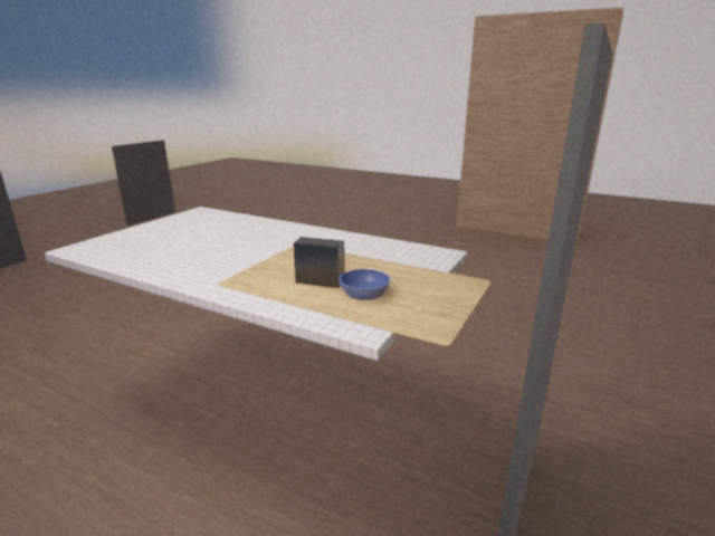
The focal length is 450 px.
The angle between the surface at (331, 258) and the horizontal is 90 degrees.
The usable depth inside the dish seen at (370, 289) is 2.7 cm.
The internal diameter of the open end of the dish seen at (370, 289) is 11.0 cm.
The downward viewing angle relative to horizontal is 22 degrees.
